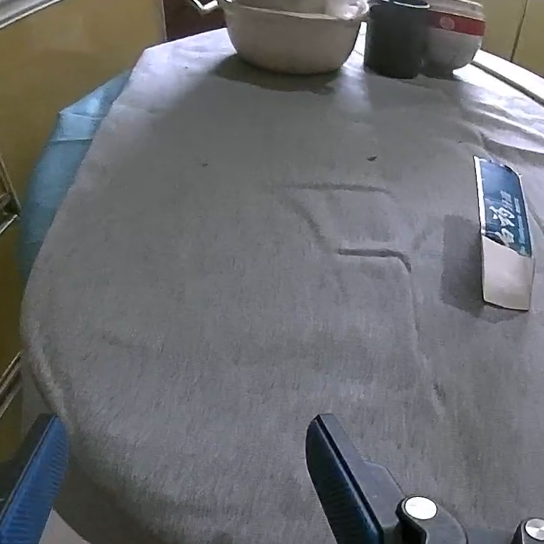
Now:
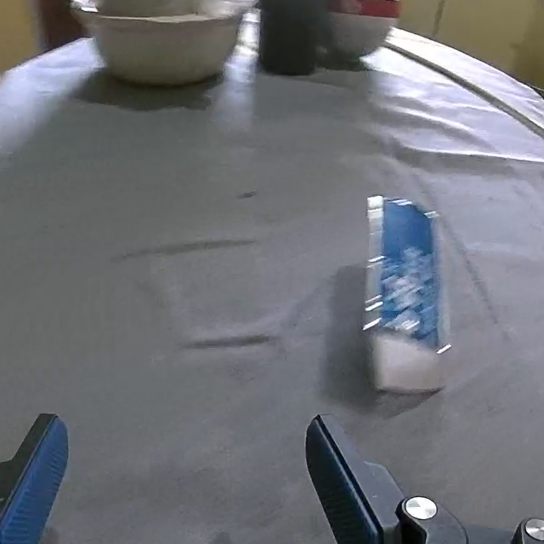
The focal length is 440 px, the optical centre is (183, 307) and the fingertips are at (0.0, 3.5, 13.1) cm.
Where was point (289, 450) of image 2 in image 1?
[420, 334]
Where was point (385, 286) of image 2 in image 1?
[491, 211]
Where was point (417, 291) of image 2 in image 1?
[514, 217]
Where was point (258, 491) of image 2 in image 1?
[398, 360]
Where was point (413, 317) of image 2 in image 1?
[513, 234]
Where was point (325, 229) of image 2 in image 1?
[434, 187]
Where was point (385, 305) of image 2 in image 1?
[493, 223]
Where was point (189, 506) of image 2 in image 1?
[344, 364]
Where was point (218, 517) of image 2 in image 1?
[367, 376]
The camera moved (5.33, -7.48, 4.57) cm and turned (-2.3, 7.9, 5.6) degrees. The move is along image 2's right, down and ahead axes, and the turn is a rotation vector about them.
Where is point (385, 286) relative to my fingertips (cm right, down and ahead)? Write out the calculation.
Match in image 1: (491, 211)
Lens distortion: too large to triangulate
Depth ≈ 19.0 cm
Right of the camera ≈ 9.5 cm
Down from the camera ≈ -1.0 cm
From the fingertips = (right, down, depth) - fingertips = (9.5, -1.0, 19.0) - (0.0, 3.5, 13.1) = (9.5, -4.5, 5.9) cm
Would closing now pinch that exact spot? no
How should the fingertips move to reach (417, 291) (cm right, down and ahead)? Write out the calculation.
Match in image 1: (514, 217)
Lens distortion: too large to triangulate
Depth ≈ 18.8 cm
Right of the camera ≈ 11.2 cm
Down from the camera ≈ -0.8 cm
From the fingertips = (right, down, depth) - fingertips = (11.2, -0.8, 18.8) - (0.0, 3.5, 13.1) = (11.2, -4.3, 5.7) cm
Would closing now pinch that exact spot? no
